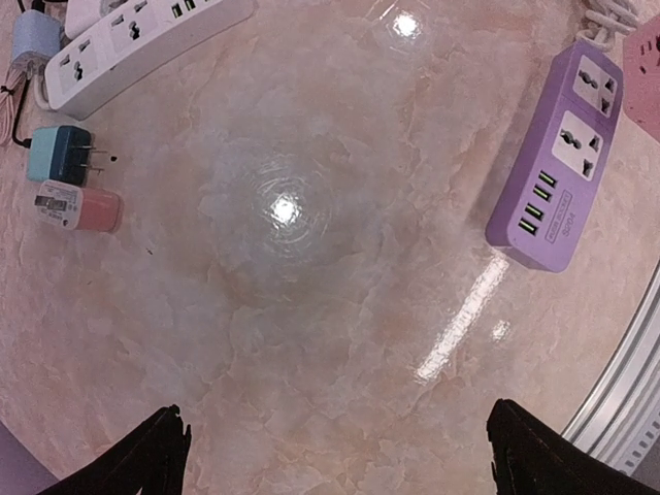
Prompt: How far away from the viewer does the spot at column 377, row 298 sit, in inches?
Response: 8.6

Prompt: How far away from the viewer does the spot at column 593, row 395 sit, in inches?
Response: 8.5

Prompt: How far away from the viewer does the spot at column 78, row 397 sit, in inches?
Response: 9.0

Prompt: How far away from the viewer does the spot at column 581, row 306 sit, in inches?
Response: 8.4

